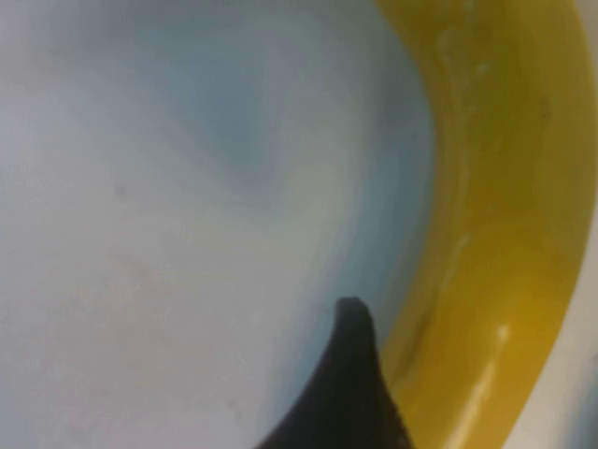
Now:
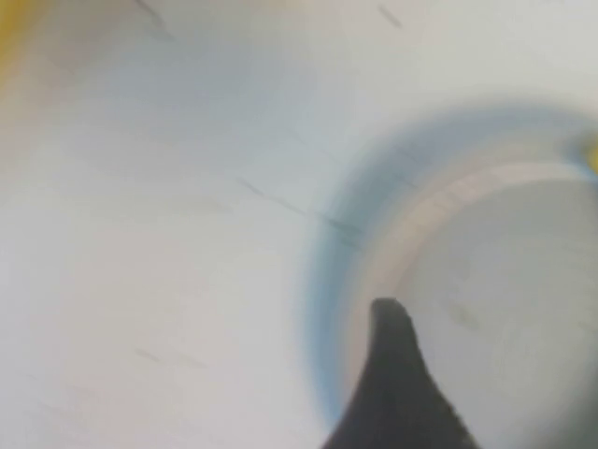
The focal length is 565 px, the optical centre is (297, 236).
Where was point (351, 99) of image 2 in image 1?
out of view
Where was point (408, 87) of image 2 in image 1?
out of view
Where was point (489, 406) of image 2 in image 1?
out of view
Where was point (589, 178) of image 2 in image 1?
out of view
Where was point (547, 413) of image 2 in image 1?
out of view
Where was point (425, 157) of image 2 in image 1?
out of view
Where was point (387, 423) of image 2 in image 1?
on the gripper
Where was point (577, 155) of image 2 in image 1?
out of view
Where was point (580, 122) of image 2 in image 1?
out of view
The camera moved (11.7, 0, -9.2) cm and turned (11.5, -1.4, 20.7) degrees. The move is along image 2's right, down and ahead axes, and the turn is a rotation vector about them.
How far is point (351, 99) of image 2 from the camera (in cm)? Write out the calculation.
Same point in image 1: out of view, so can't triangulate
Estimated depth ≈ 24.7 cm
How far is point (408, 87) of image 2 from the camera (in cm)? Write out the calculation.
Same point in image 1: out of view, so can't triangulate
Estimated depth ≈ 24.4 cm
